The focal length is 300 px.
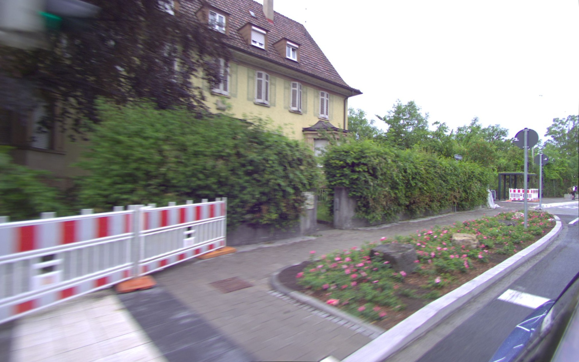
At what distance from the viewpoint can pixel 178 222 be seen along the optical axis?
4833mm

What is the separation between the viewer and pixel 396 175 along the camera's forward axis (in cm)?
984

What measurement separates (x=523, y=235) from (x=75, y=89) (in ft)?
37.2

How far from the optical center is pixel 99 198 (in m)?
4.62

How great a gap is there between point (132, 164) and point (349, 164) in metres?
6.77

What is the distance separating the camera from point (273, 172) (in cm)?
676

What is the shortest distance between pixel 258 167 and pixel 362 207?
444 centimetres

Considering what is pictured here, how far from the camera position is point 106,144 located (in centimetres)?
459

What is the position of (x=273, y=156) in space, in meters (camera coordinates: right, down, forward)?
(-0.28, -0.46, 6.75)

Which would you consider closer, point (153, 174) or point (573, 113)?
point (153, 174)

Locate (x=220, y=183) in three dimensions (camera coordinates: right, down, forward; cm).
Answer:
(-137, 12, 636)

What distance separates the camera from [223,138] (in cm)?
611

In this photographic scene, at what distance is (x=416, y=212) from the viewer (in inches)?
469

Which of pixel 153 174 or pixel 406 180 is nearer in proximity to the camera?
pixel 153 174

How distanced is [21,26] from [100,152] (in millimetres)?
3535

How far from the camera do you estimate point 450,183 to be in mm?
13308

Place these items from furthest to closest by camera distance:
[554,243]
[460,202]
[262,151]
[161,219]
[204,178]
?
[460,202] → [554,243] → [262,151] → [204,178] → [161,219]

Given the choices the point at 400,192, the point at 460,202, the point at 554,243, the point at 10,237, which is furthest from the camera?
the point at 460,202

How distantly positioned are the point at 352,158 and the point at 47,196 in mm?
7393

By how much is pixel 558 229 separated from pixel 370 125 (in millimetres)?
16172

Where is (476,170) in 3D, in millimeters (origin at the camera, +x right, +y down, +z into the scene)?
(9911, -336, 15583)

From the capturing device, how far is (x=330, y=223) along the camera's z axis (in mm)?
10258

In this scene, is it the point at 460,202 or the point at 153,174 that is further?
the point at 460,202
